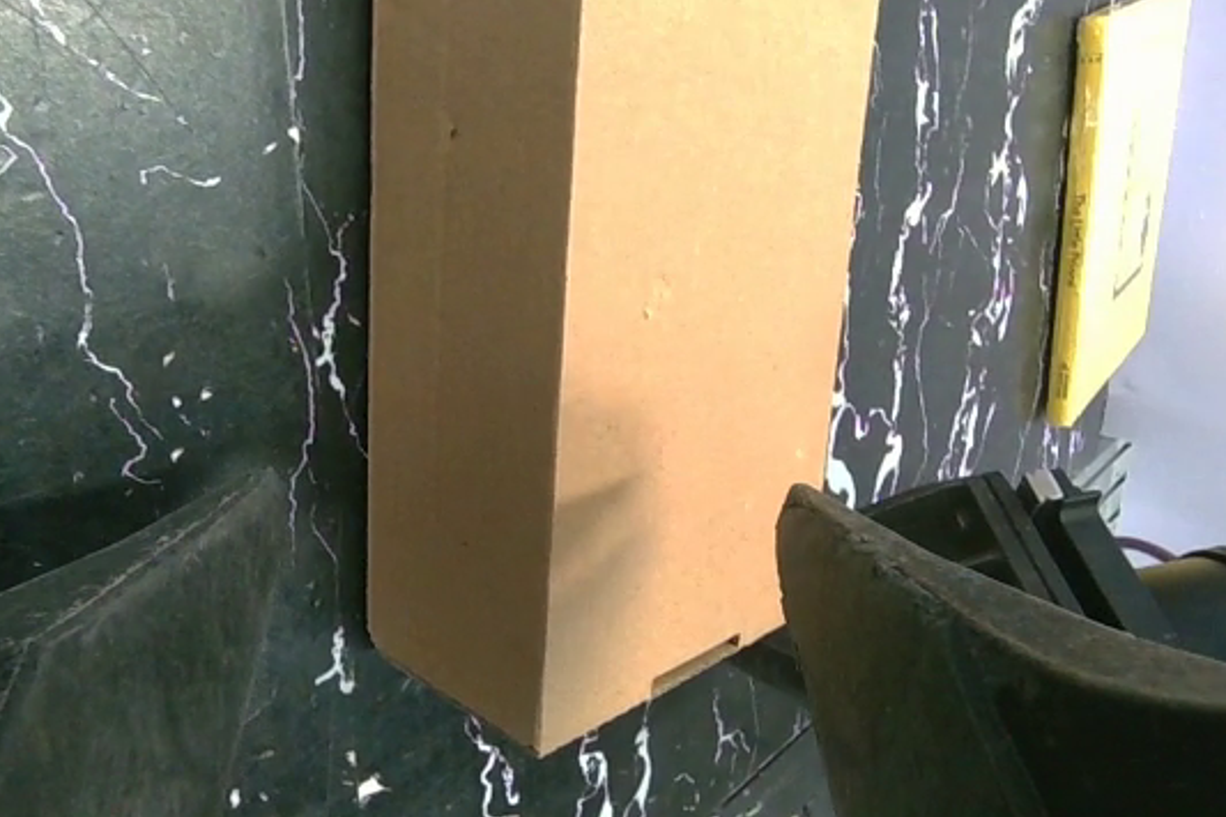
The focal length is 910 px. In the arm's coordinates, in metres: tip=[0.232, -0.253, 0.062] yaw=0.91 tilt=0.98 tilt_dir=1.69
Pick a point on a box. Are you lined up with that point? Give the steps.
Box: at (626, 21)
Going straight down, the gripper lands at: (514, 501)
Error right in the picture: about 0.014 m
Error up in the picture: about 0.075 m
Picture right, in the arm's axes = (cos(yaw), sin(yaw)) = (cos(0.91), sin(0.91)) = (0.614, 0.790)
Picture up, in the arm's axes = (-sin(yaw), cos(yaw)) = (-0.790, 0.614)
Move = error right * picture right + error up * picture up = 0.014 * (0.614, 0.790) + 0.075 * (-0.790, 0.614) = (-0.051, 0.057) m
Goal = tip + move = (0.232, -0.253) + (-0.051, 0.057) = (0.181, -0.196) m
Distance to move = sqrt((-0.051)^2 + 0.057^2) = 0.076 m
Lined up (within 0.02 m)? 0.076 >= 0.02, so no
